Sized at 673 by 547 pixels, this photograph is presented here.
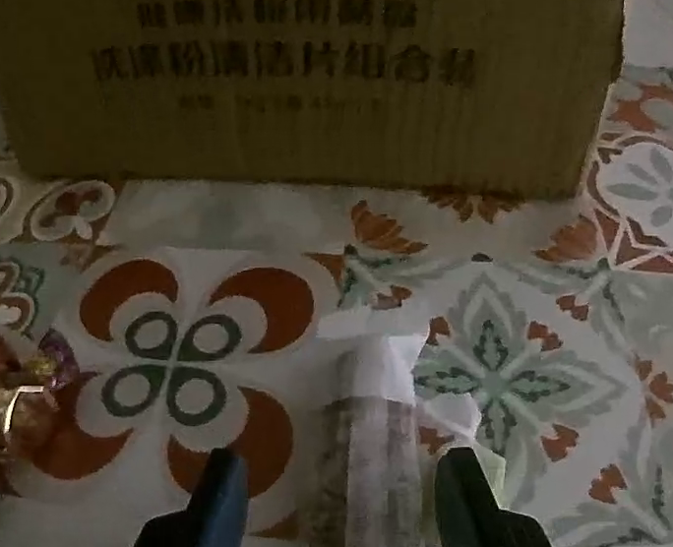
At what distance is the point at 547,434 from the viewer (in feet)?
0.492

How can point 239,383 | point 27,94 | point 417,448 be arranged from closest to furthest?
point 417,448
point 239,383
point 27,94

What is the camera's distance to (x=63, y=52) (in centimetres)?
19.2

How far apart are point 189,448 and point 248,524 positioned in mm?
27

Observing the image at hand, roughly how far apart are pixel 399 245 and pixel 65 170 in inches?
5.56

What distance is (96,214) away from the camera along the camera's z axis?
0.724ft

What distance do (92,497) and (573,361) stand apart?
0.453ft

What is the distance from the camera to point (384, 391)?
0.144 m

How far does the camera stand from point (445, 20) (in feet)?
0.565

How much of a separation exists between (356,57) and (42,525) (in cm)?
16.4

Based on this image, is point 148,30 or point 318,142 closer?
point 148,30

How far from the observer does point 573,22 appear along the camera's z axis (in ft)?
0.541

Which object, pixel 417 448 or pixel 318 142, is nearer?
pixel 417 448

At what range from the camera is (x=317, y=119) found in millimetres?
205

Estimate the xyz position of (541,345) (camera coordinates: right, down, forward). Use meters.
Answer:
(0.061, 0.021, 0.172)

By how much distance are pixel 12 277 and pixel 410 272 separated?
0.141 m

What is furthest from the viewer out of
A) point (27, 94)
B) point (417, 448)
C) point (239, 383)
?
point (27, 94)

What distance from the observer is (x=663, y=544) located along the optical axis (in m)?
0.124

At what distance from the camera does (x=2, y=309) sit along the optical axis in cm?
18.6

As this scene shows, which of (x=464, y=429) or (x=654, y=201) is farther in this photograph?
(x=654, y=201)

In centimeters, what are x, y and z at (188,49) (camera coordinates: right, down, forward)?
(-4.9, -7.5, 18.9)

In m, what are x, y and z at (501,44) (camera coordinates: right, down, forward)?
(0.051, -0.072, 0.175)

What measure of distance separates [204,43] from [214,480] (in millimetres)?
143
